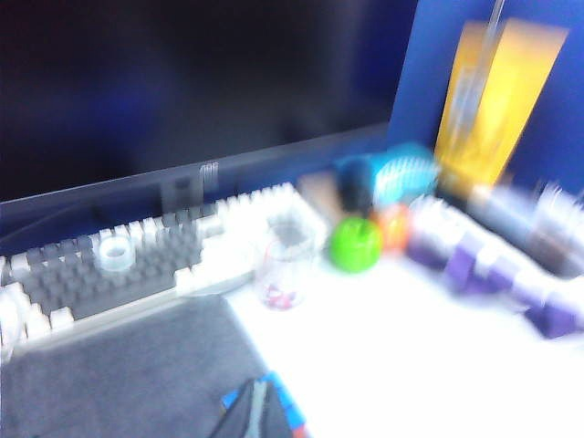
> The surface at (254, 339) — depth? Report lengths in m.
~0.510m
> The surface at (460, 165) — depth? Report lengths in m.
~0.794m
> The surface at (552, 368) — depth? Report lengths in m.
~0.512m
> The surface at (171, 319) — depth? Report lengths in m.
~0.497m
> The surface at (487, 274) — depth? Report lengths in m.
~0.578m
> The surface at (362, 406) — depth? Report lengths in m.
~0.452m
